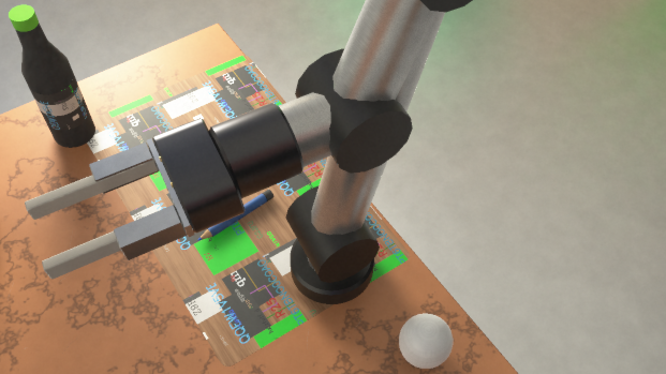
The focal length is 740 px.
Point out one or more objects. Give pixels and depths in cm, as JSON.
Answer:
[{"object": "marker", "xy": [249, 209], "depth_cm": 104.0}, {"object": "bottle", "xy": [52, 81], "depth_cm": 100.7}, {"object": "ball", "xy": [426, 341], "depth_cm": 86.9}]

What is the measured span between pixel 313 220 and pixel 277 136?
0.218m

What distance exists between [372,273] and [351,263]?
86mm

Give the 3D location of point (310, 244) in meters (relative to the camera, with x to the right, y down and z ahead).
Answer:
(-0.027, 0.070, 0.889)

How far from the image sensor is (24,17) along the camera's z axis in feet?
3.082

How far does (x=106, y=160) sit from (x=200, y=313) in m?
0.314

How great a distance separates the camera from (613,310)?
66.77 inches

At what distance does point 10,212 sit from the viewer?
105.1cm

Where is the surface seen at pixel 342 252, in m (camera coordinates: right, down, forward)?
(0.012, 0.077, 0.874)

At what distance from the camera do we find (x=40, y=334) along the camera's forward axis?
0.947 meters

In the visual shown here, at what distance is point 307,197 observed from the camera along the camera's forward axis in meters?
0.907

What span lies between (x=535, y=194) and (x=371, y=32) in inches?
52.72

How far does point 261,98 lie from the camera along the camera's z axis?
1.174m

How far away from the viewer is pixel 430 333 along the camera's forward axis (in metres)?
0.872

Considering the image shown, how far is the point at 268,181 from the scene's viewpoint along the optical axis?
702mm
